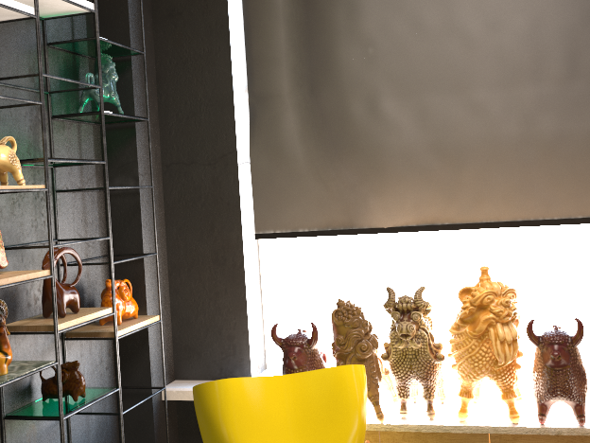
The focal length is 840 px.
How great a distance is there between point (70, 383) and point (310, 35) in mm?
2066

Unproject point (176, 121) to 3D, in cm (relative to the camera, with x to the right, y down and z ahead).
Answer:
(-64, -54, 447)

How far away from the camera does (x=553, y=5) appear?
397 centimetres

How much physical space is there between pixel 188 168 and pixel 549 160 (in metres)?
1.83

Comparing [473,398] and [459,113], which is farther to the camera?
[459,113]

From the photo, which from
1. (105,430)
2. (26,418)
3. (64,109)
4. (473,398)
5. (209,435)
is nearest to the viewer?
(209,435)

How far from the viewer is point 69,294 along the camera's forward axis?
137 inches

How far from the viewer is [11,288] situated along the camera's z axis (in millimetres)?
3410

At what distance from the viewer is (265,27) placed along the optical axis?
4.33 meters

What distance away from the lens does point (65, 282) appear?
12.6ft

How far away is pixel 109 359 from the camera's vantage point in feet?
13.8

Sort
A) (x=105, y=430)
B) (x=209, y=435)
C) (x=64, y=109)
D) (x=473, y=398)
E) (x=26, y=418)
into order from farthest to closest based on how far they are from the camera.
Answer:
1. (x=105, y=430)
2. (x=64, y=109)
3. (x=473, y=398)
4. (x=26, y=418)
5. (x=209, y=435)

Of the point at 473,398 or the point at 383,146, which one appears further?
the point at 383,146

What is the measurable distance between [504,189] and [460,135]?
0.33 metres

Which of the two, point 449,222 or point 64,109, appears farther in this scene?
point 449,222

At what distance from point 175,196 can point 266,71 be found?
0.83m

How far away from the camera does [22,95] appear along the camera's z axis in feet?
11.6

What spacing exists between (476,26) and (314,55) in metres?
0.81

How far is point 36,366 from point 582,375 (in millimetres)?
2150

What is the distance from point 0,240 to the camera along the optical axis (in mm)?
3106

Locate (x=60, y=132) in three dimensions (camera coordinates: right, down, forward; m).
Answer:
(-1.09, -0.42, 3.84)

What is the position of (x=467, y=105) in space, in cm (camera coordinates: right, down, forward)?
(84, -57, 409)

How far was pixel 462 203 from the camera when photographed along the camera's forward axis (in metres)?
4.12
